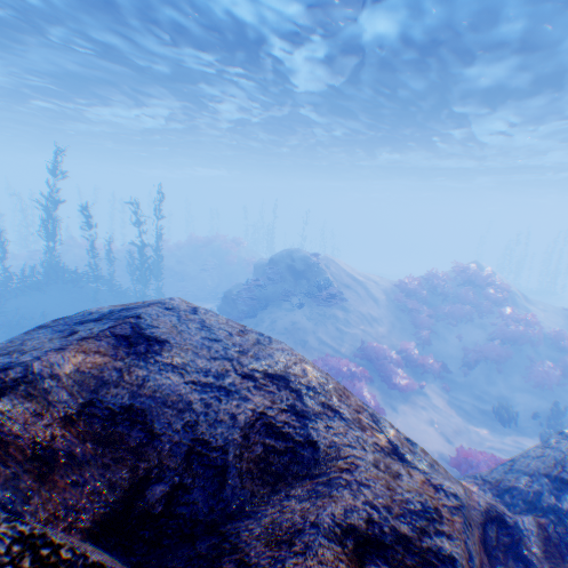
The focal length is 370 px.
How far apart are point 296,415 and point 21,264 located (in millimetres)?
34718

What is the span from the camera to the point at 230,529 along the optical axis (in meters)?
2.10

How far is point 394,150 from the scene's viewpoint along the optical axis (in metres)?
30.4

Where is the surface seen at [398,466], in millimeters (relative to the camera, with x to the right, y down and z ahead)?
(888, 1414, 2714)

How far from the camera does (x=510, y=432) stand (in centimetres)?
1296

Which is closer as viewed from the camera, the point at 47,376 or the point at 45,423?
the point at 45,423

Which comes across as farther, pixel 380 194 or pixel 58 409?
pixel 380 194

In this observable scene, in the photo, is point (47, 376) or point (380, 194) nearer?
point (47, 376)

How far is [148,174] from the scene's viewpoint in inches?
2735

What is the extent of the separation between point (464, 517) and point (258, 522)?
1666 mm

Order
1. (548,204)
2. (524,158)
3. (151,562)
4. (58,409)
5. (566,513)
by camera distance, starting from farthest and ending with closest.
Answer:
(548,204) → (524,158) → (566,513) → (58,409) → (151,562)

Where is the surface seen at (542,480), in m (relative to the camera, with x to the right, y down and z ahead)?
(3.44, 2.62, 4.52)

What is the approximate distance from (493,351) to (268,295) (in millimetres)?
10918

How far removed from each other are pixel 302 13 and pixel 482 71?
7.87m

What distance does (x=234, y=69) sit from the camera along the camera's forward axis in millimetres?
16977

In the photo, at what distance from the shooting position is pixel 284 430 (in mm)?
2566

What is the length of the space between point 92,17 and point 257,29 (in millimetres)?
5887

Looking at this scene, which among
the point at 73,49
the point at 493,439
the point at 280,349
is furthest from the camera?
the point at 73,49

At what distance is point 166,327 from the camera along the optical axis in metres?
3.05

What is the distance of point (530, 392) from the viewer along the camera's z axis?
47.7 ft

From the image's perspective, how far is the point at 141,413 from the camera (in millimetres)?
2371

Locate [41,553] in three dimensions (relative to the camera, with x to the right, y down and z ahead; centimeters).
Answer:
(-71, 80, 112)

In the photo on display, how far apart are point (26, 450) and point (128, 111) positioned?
2884cm
